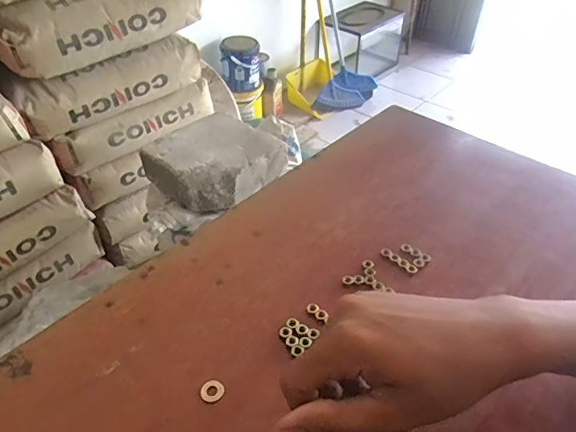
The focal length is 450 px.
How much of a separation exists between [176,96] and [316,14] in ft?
3.637

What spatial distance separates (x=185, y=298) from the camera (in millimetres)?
412

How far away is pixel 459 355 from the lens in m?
0.239

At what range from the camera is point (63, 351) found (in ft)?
1.222

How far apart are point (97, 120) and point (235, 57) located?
3.025 ft

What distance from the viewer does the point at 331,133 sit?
1956 millimetres

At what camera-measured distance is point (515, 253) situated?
17.94 inches

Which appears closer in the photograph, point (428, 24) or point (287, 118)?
point (287, 118)

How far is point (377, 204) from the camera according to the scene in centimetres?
51.7

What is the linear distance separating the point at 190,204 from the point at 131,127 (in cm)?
32.3

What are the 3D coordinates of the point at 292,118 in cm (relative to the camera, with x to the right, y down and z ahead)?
(1.8, -43.4, 201.0)

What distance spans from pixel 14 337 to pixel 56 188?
338 millimetres

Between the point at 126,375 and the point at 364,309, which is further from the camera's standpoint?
the point at 126,375

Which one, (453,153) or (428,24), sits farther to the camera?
(428,24)

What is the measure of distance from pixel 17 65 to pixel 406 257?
770 mm

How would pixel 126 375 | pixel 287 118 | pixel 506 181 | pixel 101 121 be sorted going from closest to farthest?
1. pixel 126 375
2. pixel 506 181
3. pixel 101 121
4. pixel 287 118

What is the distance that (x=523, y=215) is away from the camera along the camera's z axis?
49.5cm

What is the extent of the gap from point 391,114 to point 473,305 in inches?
17.62

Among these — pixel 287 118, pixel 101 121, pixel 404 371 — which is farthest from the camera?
pixel 287 118

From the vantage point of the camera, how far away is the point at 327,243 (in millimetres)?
469

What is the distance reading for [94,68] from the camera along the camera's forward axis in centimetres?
93.7

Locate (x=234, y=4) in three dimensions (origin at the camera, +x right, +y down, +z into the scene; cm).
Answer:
(-23.4, -91.6, 196.3)

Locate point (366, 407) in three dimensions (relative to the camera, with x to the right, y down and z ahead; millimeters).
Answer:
(41, 100, 236)
